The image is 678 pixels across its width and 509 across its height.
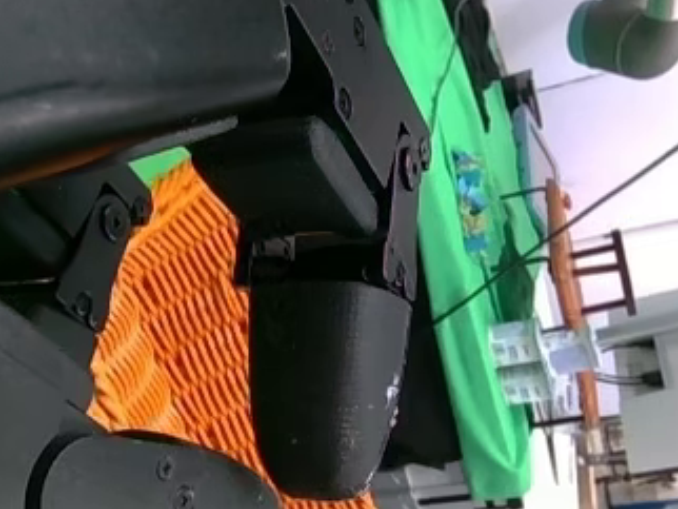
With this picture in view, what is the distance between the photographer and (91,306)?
0.391 ft

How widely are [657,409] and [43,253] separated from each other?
54.53 inches

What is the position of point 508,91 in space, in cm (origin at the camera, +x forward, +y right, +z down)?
(165.3, 32.9, -31.5)

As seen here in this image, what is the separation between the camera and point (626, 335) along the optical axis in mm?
1499

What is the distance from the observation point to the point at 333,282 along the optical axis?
0.13m

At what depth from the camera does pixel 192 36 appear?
80mm

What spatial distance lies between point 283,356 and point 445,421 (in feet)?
2.93

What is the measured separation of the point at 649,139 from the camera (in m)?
1.88

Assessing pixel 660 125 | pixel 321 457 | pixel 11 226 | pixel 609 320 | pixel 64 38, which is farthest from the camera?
pixel 660 125

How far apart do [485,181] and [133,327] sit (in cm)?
70.9

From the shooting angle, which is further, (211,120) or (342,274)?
(342,274)

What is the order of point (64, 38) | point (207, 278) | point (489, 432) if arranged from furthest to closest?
point (489, 432), point (207, 278), point (64, 38)

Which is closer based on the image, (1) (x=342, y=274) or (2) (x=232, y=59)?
(2) (x=232, y=59)

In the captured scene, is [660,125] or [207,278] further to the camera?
[660,125]

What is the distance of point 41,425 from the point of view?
0.09 m

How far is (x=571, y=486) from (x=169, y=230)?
4.967ft

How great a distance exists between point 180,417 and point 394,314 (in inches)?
13.50

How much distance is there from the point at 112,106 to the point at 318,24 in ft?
0.15

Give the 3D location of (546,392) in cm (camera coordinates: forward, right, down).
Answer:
(101.3, 25.3, 17.0)

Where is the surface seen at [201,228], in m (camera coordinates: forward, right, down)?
(0.427, -0.071, -0.013)

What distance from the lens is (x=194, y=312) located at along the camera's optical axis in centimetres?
44.4

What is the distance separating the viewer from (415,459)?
3.366ft

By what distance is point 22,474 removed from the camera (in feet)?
0.29
